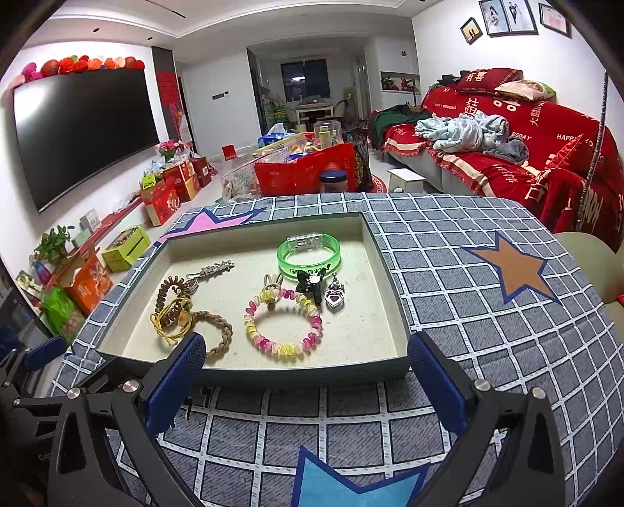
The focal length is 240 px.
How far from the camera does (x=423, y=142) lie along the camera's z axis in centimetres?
145.0

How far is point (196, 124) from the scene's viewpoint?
12.608 ft

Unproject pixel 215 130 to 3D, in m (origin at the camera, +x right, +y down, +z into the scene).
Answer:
(-1.796, -2.718, 3.995)

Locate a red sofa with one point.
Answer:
(510, 178)

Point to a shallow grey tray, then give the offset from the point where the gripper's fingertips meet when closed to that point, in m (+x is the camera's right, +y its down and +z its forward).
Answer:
[370,318], offset (0.058, 0.011, 0.080)

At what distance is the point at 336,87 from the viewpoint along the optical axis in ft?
14.816

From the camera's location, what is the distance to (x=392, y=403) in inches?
5.74

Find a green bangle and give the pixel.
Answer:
(310,252)

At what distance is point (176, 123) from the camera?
107.22 inches

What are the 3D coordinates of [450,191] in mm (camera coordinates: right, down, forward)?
(912, -472, 1261)

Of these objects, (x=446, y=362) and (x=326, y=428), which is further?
(x=326, y=428)

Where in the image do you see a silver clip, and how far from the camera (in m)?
[212, 269], 0.288 m

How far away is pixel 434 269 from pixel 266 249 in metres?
0.215

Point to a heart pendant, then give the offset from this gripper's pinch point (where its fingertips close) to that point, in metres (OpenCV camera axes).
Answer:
(335, 296), offset (0.027, -0.007, 0.099)

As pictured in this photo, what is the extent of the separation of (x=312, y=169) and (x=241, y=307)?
61.2 centimetres

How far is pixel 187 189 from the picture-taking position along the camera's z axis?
227.5 cm

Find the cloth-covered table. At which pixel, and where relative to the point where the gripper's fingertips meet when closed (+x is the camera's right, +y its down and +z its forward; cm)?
(487, 312), offset (18.4, 1.0, 6.0)

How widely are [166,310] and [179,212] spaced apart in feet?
7.423

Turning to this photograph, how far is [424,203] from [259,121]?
4.755 meters

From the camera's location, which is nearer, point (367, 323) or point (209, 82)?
point (367, 323)

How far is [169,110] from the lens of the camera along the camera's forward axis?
8.298 ft

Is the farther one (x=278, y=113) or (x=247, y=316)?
(x=278, y=113)

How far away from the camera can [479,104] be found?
4.099 feet
